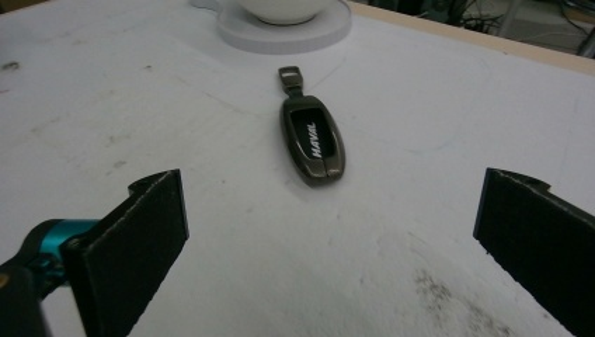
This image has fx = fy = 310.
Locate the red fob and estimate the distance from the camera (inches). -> The camera can't see the red fob from here.
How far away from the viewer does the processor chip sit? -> I can't see the processor chip here.
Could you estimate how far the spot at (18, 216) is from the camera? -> 7.7in
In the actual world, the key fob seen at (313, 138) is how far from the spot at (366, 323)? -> 4.8in
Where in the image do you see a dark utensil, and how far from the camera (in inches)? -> I don't see a dark utensil.
